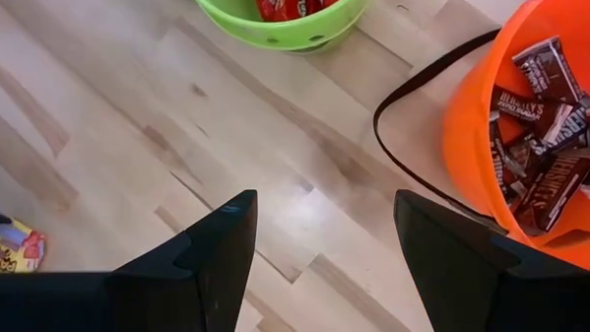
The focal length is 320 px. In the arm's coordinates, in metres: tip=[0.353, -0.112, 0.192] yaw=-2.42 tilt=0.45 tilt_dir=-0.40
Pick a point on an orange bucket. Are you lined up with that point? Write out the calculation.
Orange bucket: pixel (573, 12)
Where the gripper would land: (359, 181)
Gap right in the image ~ 0.141 m
Gap up in the image ~ 0.113 m
Image right, in the arm's axes = (cos(yaw), sin(yaw)) = (cos(-2.42), sin(-2.42)) = (-0.751, -0.661)
Image up, in the arm's axes = (-sin(yaw), cos(yaw)) = (0.661, -0.751)
Move = gap right * image right + gap up * image up = 0.141 * (-0.751, -0.661) + 0.113 * (0.661, -0.751) = (-0.031, -0.178) m
Target = tip + move = (0.353, -0.112) + (-0.031, -0.178) = (0.322, -0.290) m
Length of the move = sqrt((-0.031)**2 + (-0.178)**2) = 0.181 m
Lined up (within 0.02 m)? 0.181 >= 0.02, so no
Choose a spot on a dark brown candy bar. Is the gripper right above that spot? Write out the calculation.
Dark brown candy bar: pixel (540, 61)
Where the gripper would land: (359, 181)
Gap right in the image ~ 0.146 m
Gap up in the image ~ 0.098 m
Image right, in the arm's axes = (cos(yaw), sin(yaw)) = (cos(-2.42), sin(-2.42)) = (-0.751, -0.661)
Image up, in the arm's axes = (-sin(yaw), cos(yaw)) = (0.661, -0.751)
Move = gap right * image right + gap up * image up = 0.146 * (-0.751, -0.661) + 0.098 * (0.661, -0.751) = (-0.045, -0.170) m
Target = tip + move = (0.353, -0.112) + (-0.045, -0.170) = (0.308, -0.282) m
Length of the move = sqrt((-0.045)**2 + (-0.170)**2) = 0.176 m
Lined up (within 0.02 m)? 0.176 >= 0.02, so no
